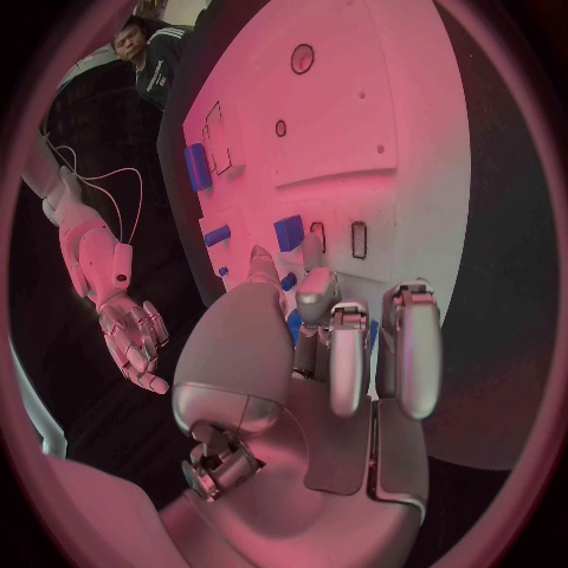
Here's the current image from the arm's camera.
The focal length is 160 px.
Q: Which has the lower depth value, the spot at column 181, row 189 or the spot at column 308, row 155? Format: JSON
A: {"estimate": "spot at column 308, row 155"}
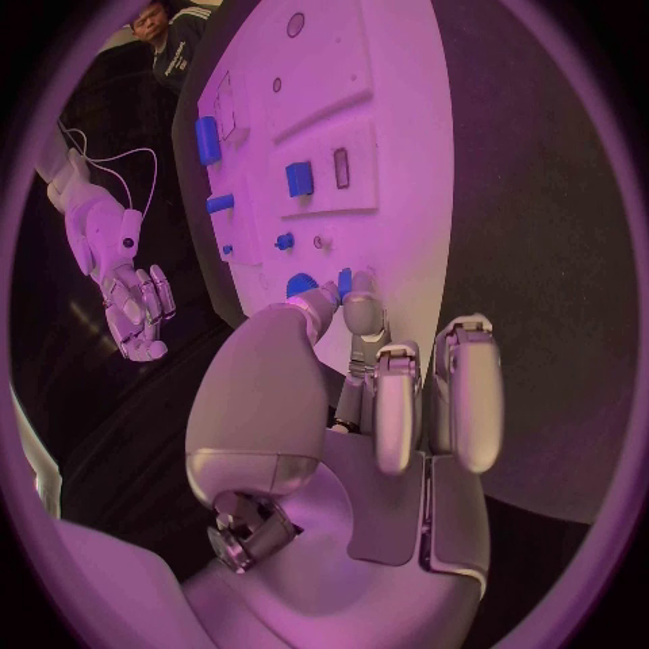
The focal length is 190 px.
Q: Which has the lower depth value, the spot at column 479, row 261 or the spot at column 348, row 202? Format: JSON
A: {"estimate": "spot at column 479, row 261"}
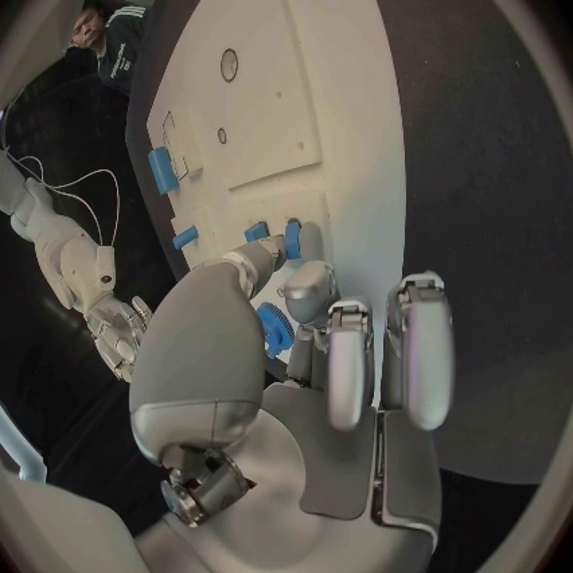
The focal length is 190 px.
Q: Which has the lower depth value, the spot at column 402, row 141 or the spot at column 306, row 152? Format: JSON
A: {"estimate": "spot at column 402, row 141"}
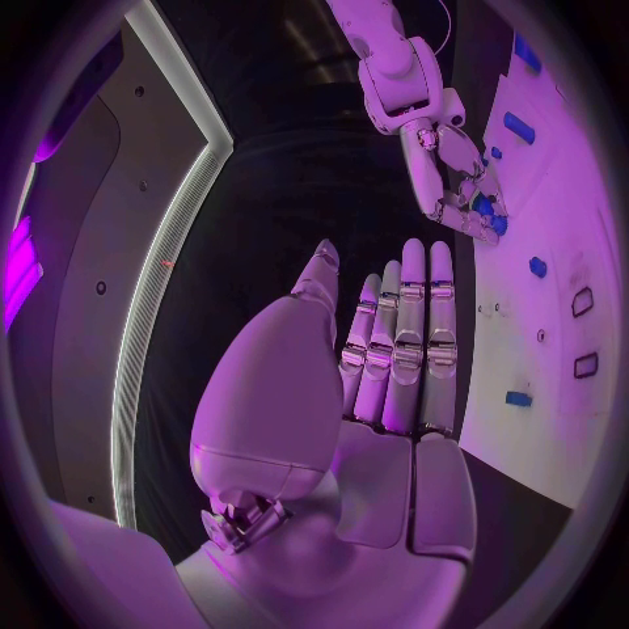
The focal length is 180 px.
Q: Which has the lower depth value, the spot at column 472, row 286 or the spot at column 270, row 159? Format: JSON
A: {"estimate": "spot at column 472, row 286"}
